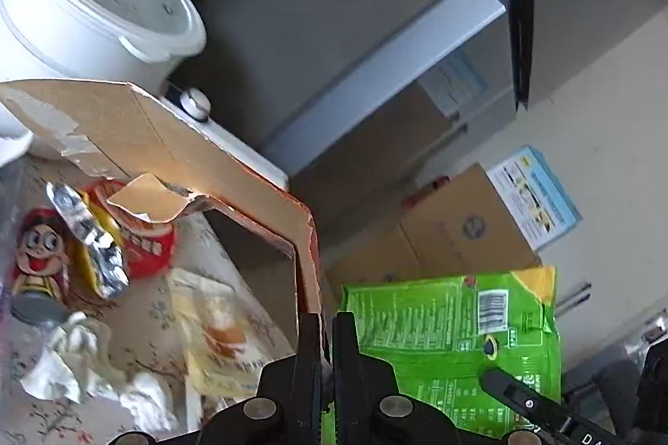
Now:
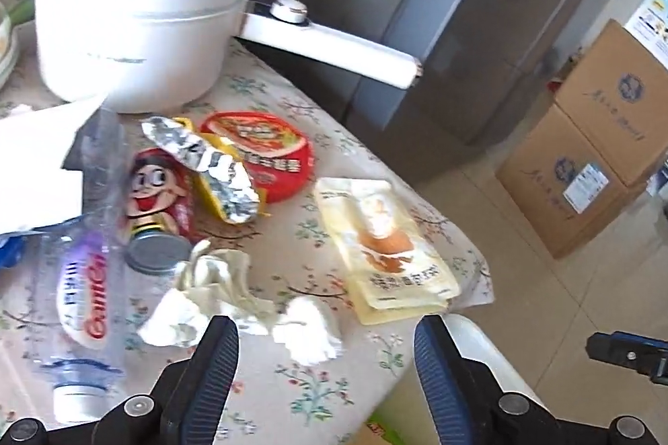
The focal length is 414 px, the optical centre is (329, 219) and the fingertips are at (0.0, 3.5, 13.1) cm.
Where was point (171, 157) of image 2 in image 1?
[63, 223]
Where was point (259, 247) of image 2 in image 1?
[117, 318]
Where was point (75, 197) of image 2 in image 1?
out of view
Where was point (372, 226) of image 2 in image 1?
[213, 318]
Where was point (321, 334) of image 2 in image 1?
[159, 407]
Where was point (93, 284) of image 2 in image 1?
out of view
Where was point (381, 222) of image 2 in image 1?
[221, 317]
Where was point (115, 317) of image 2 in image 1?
[2, 364]
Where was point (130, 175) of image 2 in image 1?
[26, 226]
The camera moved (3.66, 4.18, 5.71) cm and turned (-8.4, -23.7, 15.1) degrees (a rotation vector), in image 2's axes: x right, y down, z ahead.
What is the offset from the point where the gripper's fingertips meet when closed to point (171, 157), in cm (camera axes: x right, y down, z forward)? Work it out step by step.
Match in image 1: (63, 223)
Lens distortion: too large to triangulate
Depth: about 29.3 cm
Right of the camera: about -11.9 cm
Down from the camera: about -4.7 cm
From the fingertips = (right, down, depth) - fingertips = (-11.9, -4.7, 29.3) - (0.0, 3.5, 13.1) = (-11.9, -8.2, 16.2) cm
Between the fingers? no
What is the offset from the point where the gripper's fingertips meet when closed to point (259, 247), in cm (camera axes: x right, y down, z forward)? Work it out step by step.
Match in image 1: (117, 318)
Lens distortion: too large to triangulate
Depth: about 33.3 cm
Right of the camera = (x - centre x) * depth / focal length = (259 - 329) * 33.3 / 414 = -5.6 cm
Down from the camera = (y - centre y) * depth / focal length = (247 - 219) * 33.3 / 414 = 2.3 cm
From the fingertips = (right, down, depth) - fingertips = (-5.6, 2.3, 33.3) - (0.0, 3.5, 13.1) = (-5.6, -1.2, 20.2) cm
Between the fingers? no
